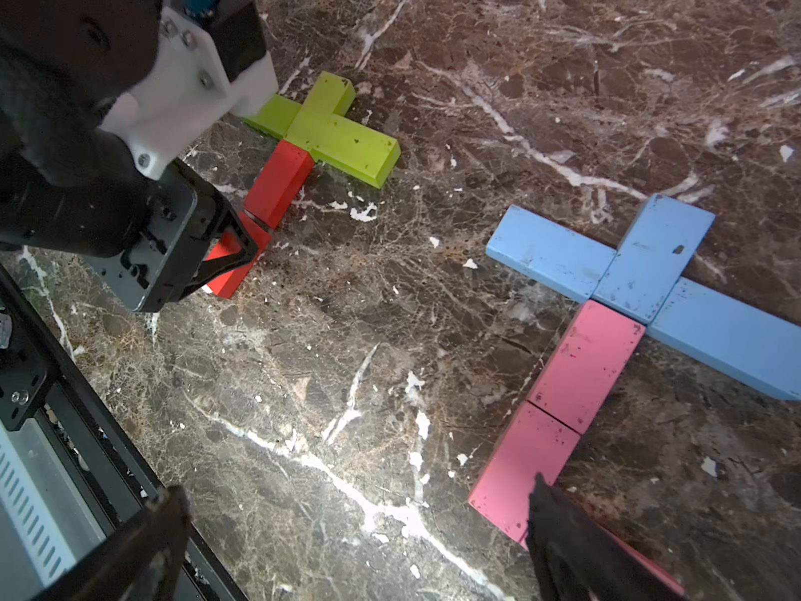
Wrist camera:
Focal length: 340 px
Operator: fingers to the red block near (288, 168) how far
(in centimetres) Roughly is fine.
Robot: Estimated at 23 centimetres.
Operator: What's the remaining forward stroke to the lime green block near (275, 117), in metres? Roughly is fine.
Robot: 0.25 metres along the approach axis.
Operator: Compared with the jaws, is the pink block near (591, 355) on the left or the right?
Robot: Right, judging by the image.
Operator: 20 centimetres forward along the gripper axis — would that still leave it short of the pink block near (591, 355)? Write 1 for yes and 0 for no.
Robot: 0
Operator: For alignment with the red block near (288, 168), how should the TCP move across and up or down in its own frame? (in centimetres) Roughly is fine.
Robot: To line the gripper up with the red block near (288, 168) in its own frame, it should move 5 centimetres to the left and 6 centimetres up.
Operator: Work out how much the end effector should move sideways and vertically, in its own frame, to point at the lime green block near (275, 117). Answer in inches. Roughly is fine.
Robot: Move 3 inches to the left and 4 inches up.
